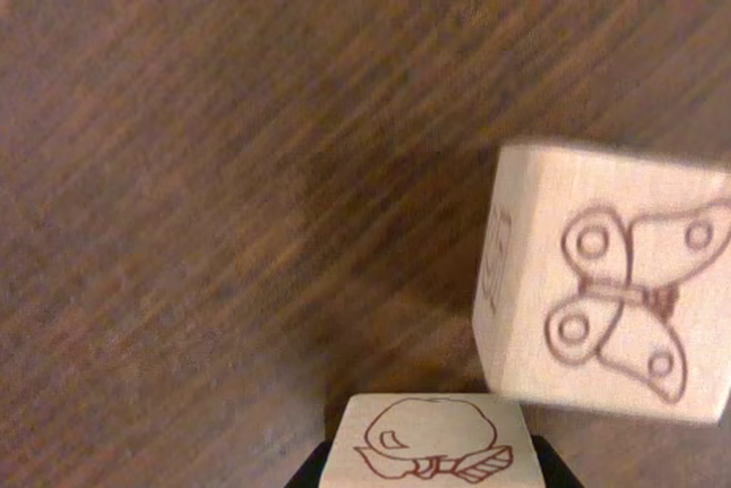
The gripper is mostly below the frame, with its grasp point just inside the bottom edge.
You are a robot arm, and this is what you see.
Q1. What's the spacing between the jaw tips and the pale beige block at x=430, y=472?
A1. 0.025 m

